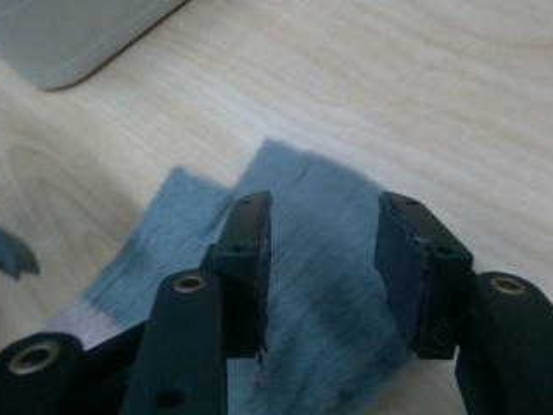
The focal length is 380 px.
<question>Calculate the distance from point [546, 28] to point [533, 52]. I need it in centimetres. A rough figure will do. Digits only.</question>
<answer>2</answer>
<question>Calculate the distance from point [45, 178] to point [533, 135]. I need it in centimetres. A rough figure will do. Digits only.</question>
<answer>24</answer>
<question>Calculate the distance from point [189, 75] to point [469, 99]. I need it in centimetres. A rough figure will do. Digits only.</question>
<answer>15</answer>
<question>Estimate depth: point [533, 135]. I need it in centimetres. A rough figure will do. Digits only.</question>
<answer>16</answer>
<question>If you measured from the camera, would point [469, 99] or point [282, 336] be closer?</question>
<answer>point [282, 336]</answer>
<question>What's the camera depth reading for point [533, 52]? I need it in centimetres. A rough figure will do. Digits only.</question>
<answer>19</answer>
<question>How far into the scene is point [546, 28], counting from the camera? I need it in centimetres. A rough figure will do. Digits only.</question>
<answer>19</answer>
